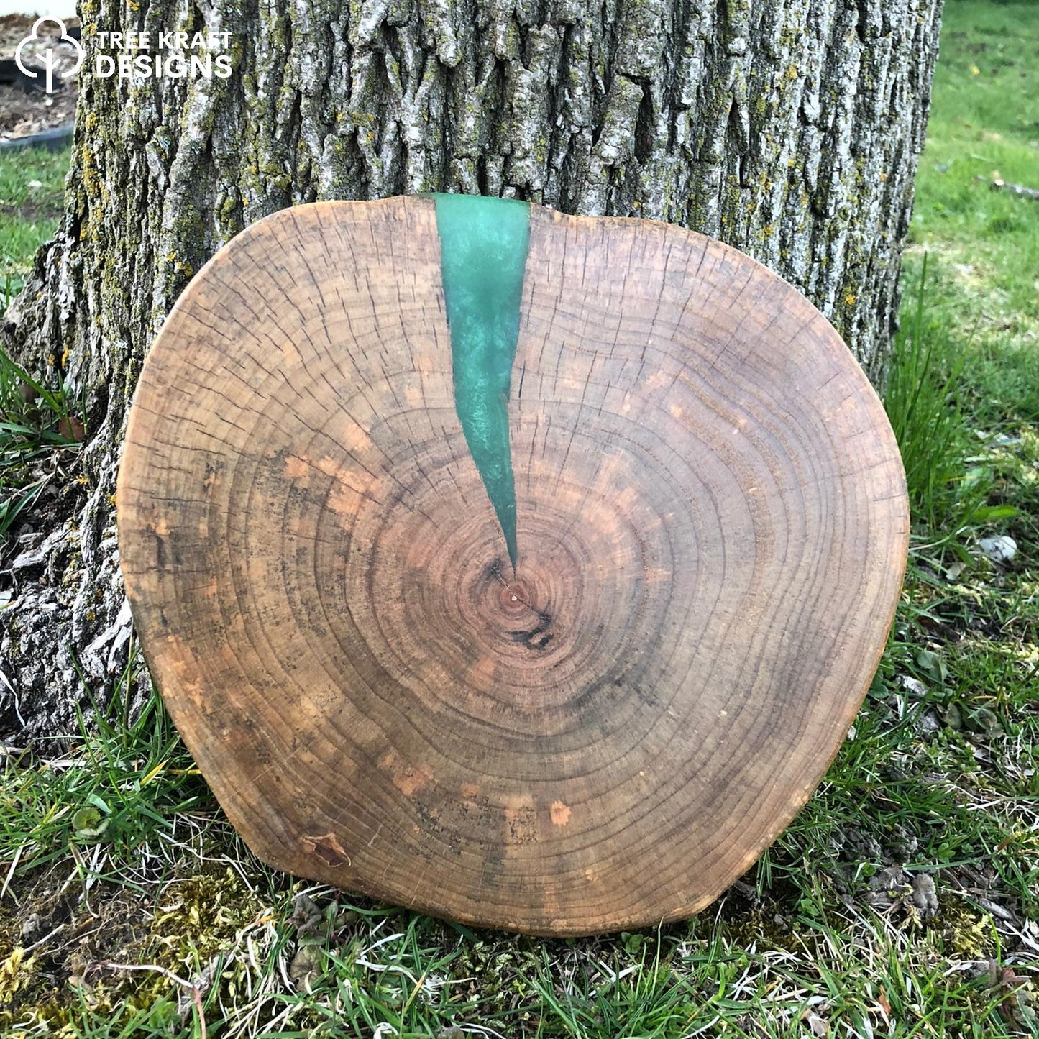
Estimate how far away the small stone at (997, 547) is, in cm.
86.8
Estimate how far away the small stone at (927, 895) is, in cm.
59.8
